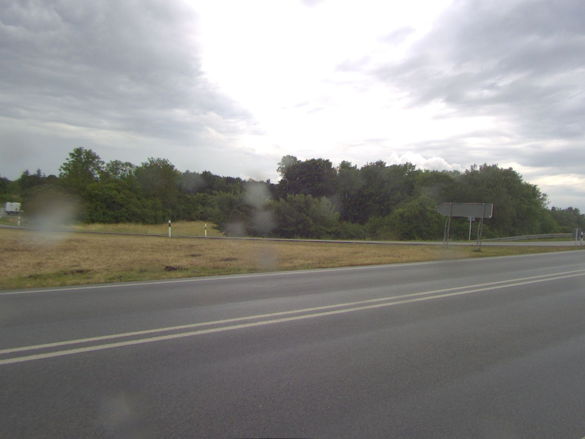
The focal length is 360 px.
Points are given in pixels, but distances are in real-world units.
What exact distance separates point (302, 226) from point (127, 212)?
2999 cm

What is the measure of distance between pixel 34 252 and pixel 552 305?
568 inches

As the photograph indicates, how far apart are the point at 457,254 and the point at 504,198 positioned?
42037 millimetres

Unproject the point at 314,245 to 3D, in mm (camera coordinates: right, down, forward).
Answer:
(1133, 1306, 19066)

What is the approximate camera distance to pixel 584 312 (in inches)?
247

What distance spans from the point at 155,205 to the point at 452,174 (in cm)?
4906

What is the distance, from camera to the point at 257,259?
1311cm

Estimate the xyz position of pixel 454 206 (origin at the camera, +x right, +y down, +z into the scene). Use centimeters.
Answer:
(982, -75, 2234)

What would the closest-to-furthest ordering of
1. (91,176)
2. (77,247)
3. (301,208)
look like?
1. (77,247)
2. (301,208)
3. (91,176)

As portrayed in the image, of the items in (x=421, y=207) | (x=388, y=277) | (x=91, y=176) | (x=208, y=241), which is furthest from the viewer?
(x=91, y=176)

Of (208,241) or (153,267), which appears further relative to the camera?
(208,241)

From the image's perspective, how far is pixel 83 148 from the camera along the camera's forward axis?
68.4 meters

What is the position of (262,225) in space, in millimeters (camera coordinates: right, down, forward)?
(-3770, 800, 45020)

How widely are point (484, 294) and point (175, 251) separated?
1092 cm

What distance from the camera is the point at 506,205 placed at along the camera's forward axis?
4920 cm

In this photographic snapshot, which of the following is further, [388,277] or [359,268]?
[359,268]

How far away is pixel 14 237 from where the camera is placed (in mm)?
17213

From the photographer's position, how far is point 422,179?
5559 centimetres

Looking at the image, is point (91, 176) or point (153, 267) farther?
point (91, 176)

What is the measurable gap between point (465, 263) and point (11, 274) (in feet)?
44.9

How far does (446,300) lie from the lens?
22.9ft

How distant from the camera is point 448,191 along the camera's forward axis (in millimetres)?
50235

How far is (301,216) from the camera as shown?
145 ft
